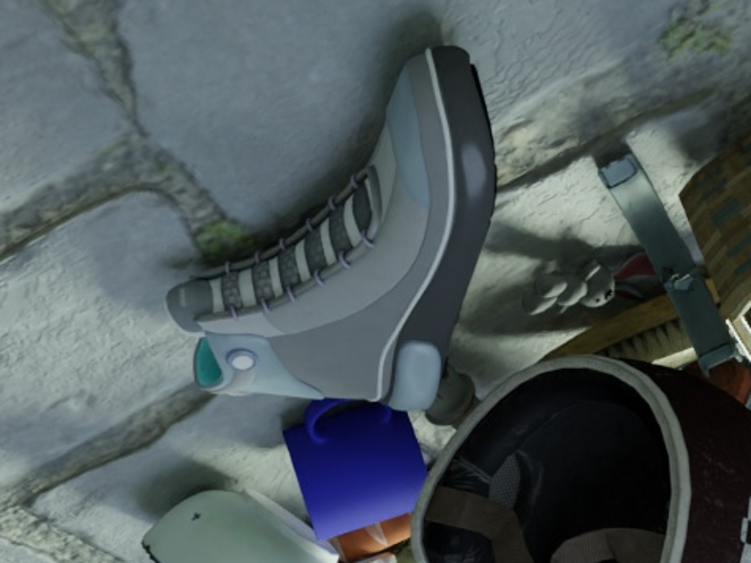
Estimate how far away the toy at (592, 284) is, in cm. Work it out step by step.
Edges: (523, 301), (660, 283)
Real size ≈ 9.0 cm
Apparent size = sqrt((660 - 523)^2 + (301 - 283)^2) = 138 px
Focal length ≈ 1450 px
Distance from the camera = focal length * real size / apparent size = 1450 * 9.0 / 138 = 94.6 cm
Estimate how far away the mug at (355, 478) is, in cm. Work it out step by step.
Edges: (328, 399), (368, 526)
Real size ≈ 9.0 cm
Apparent size = sqrt((368 - 328)^2 + (526 - 399)^2) = 133 px
Distance from the camera = focal length * real size / apparent size = 1450 * 9.0 / 133 = 98.1 cm
